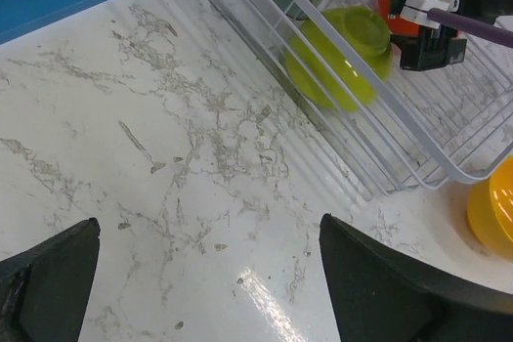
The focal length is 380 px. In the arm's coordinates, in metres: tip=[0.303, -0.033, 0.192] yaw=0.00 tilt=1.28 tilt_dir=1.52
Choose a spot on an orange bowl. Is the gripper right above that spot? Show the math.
Orange bowl: pixel (491, 202)
Spot straight below the gripper: (173, 287)
Gap right in the image ≈ 0.284 m
Gap up in the image ≈ 0.073 m
Image right, in the arm's axes = (cos(yaw), sin(yaw)) = (cos(0.00), sin(0.00)) = (1.000, 0.000)
Image up, in the arm's axes = (-sin(yaw), cos(yaw)) = (0.000, 1.000)
Move = gap right · image right + gap up · image up = 0.284 · (1.000, 0.000) + 0.073 · (0.000, 1.000) = (0.284, 0.073) m
Target = tip + move = (0.303, -0.033) + (0.284, 0.073) = (0.587, 0.040) m
Distance to move = √(0.284² + 0.073²) = 0.293 m
Lined up (within 0.02 m)? 0.293 ≥ 0.02, so no
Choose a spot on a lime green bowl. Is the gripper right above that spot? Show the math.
Lime green bowl: pixel (362, 26)
Spot straight below the gripper: (173, 287)
Gap right in the image ≈ 0.162 m
Gap up in the image ≈ 0.229 m
Image right, in the arm's axes = (cos(yaw), sin(yaw)) = (cos(0.00), sin(0.00)) = (1.000, 0.000)
Image up, in the arm's axes = (-sin(yaw), cos(yaw)) = (0.000, 1.000)
Move = gap right · image right + gap up · image up = 0.162 · (1.000, 0.000) + 0.229 · (0.000, 1.000) = (0.162, 0.229) m
Target = tip + move = (0.303, -0.033) + (0.162, 0.229) = (0.465, 0.196) m
Distance to move = √(0.162² + 0.229²) = 0.281 m
Lined up (within 0.02 m)? 0.281 ≥ 0.02, so no
